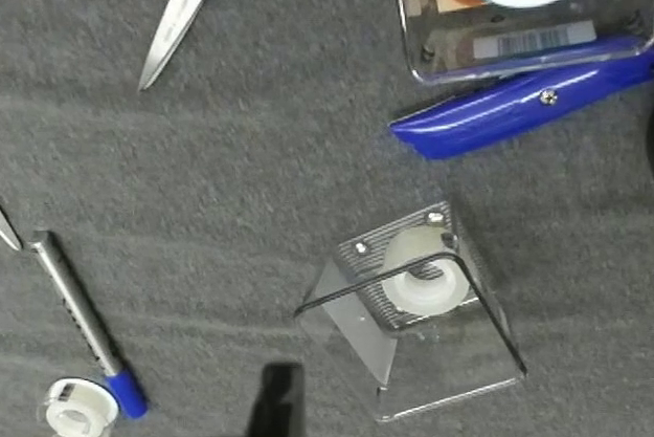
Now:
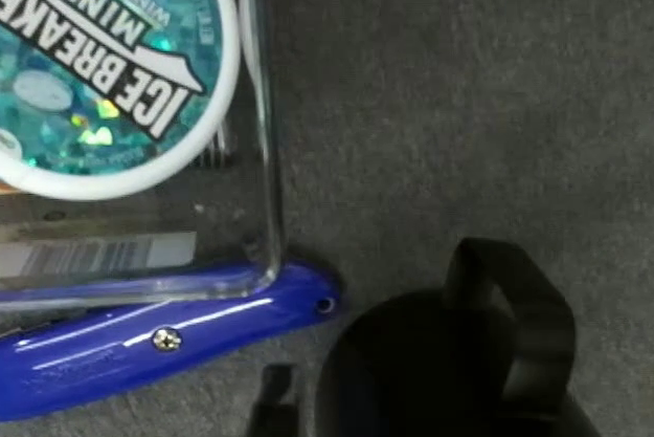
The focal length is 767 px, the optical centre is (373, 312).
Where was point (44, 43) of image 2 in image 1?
out of view
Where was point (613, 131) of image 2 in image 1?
out of view
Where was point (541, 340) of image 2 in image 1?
out of view
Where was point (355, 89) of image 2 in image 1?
out of view
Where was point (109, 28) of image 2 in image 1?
out of view
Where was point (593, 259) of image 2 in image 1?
out of view
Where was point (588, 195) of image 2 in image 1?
out of view
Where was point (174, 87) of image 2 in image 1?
out of view
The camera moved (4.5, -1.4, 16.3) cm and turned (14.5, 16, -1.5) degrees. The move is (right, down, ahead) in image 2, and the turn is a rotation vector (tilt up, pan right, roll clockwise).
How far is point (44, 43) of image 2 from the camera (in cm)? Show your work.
In image 1: out of view, so can't triangulate
Depth ≈ 17.8 cm
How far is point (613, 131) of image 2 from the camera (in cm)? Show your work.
In image 1: out of view, so can't triangulate
Depth ≈ 25.7 cm
